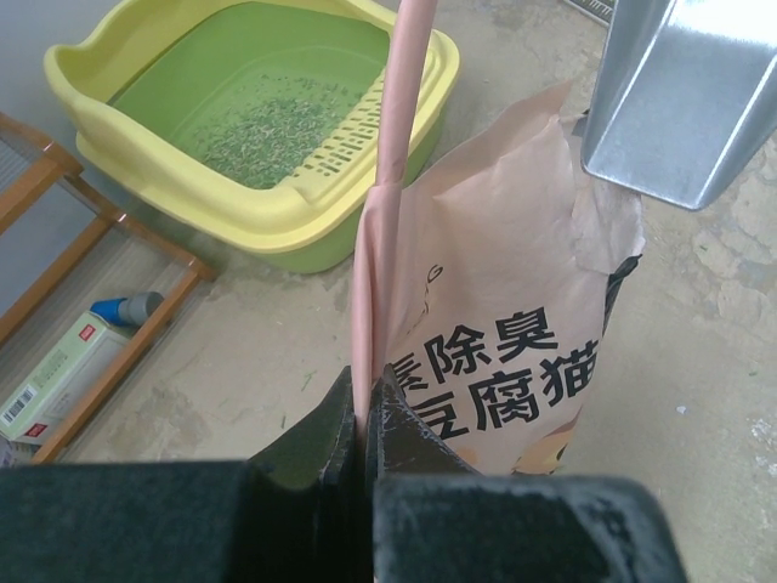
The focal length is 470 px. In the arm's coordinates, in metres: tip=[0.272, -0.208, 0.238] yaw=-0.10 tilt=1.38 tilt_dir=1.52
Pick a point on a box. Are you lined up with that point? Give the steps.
Box: at (41, 401)
Going straight down, the gripper lands at: (458, 488)
Offset right in the picture: about -0.328 m
Offset up in the picture: about 0.071 m
Picture right, in the arm's axes = (cos(yaw), sin(yaw)) = (cos(-0.10), sin(-0.10)) = (0.995, -0.100)
Picture up, in the arm's axes = (-sin(yaw), cos(yaw)) = (0.100, 0.995)
Move = offset right * picture right + offset up * picture up = -0.328 * (0.995, -0.100) + 0.071 * (0.100, 0.995) = (-0.319, 0.103) m
Target = tip + move = (0.272, -0.208) + (-0.319, 0.103) = (-0.047, -0.105) m
Distance to move = sqrt((-0.319)^2 + 0.103^2) = 0.335 m
Lined up (within 0.02 m)? 0.335 >= 0.02, so no
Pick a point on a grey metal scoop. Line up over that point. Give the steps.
Grey metal scoop: at (684, 108)
Going straight down, the gripper lands at: (458, 488)
Offset right in the picture: about 0.121 m
Offset up in the picture: about 0.095 m
Picture right, in the arm's axes = (cos(yaw), sin(yaw)) = (cos(-0.10), sin(-0.10)) = (0.995, -0.100)
Picture up, in the arm's axes = (-sin(yaw), cos(yaw)) = (0.100, 0.995)
Move = offset right * picture right + offset up * picture up = 0.121 * (0.995, -0.100) + 0.095 * (0.100, 0.995) = (0.130, 0.082) m
Target = tip + move = (0.272, -0.208) + (0.130, 0.082) = (0.402, -0.126) m
Distance to move = sqrt(0.130^2 + 0.082^2) = 0.154 m
Already lined up (within 0.02 m)? 0.154 >= 0.02, so no
